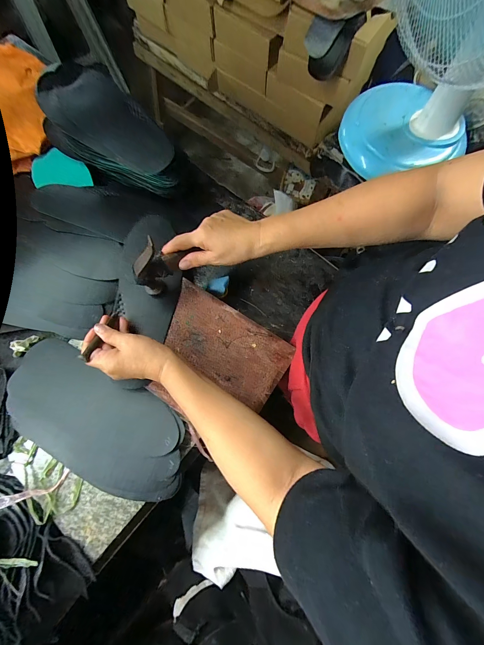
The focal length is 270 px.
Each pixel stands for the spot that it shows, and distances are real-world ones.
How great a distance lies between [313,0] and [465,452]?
0.910 metres

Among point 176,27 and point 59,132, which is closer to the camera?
point 59,132

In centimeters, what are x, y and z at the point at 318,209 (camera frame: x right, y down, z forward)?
(9.4, -14.0, 33.3)

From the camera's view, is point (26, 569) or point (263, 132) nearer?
point (26, 569)

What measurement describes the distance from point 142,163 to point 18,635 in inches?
25.86

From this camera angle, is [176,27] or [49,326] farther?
[176,27]

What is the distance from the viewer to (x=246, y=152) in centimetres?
121.7

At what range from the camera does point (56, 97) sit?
0.467 meters

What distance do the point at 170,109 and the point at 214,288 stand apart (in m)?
1.377

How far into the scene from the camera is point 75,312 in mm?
450

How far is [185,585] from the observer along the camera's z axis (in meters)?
0.519

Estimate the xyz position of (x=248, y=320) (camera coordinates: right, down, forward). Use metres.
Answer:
(0.011, -0.003, 0.438)

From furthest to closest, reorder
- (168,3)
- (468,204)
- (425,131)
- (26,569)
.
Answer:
(168,3)
(425,131)
(26,569)
(468,204)

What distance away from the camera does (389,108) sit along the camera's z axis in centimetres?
63.7

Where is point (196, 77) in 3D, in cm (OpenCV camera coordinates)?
(-17.8, -95.7, 105.1)

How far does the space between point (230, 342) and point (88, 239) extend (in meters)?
0.298

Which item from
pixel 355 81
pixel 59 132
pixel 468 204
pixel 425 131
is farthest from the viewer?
pixel 355 81

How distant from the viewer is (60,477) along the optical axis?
40.6cm

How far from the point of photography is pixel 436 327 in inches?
8.01

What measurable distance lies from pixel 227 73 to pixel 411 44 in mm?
669

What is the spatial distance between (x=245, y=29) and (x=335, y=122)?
359mm

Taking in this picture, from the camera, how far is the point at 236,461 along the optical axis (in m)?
0.295

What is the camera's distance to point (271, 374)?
1.365 ft
